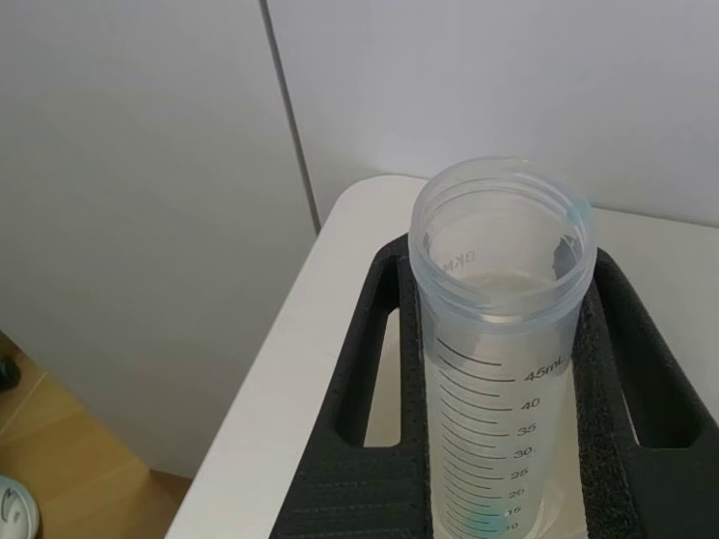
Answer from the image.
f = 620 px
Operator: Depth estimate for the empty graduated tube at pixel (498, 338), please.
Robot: 10.9 cm.
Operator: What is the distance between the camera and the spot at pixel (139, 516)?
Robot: 107.0 cm.
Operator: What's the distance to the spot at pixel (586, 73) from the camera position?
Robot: 25.6 cm.
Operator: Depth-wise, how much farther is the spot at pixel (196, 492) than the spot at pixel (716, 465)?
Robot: 18.7 cm.
